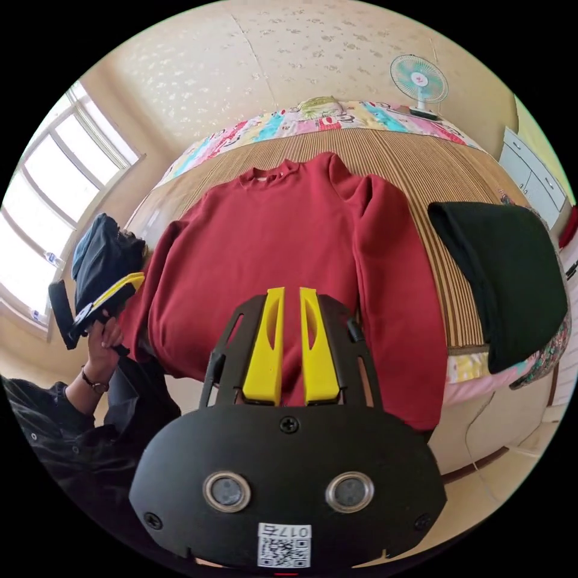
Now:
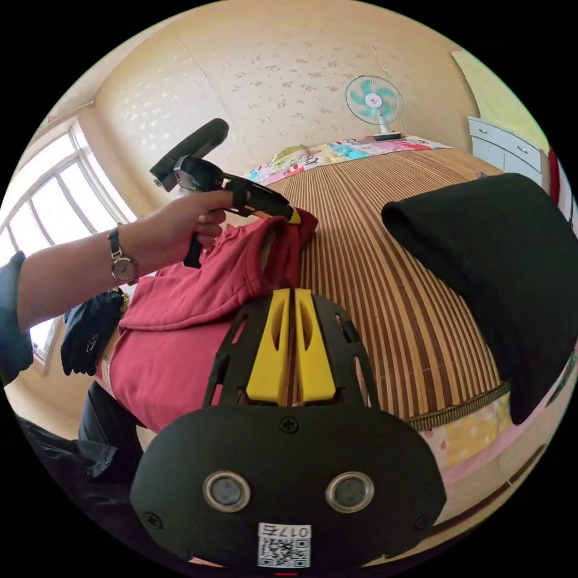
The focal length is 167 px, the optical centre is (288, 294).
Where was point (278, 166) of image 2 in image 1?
[308, 114]
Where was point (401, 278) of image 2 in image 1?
[434, 253]
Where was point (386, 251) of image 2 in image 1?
[425, 231]
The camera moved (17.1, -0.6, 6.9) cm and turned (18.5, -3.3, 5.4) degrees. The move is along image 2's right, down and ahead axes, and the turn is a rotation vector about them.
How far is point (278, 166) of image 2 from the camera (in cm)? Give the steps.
Same point in image 1: (308, 114)
Lens distortion: too large to triangulate
Depth ≈ 113.9 cm
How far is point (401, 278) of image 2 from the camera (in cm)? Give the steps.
Same point in image 1: (434, 253)
Lens distortion: too large to triangulate
Depth ≈ 21.5 cm
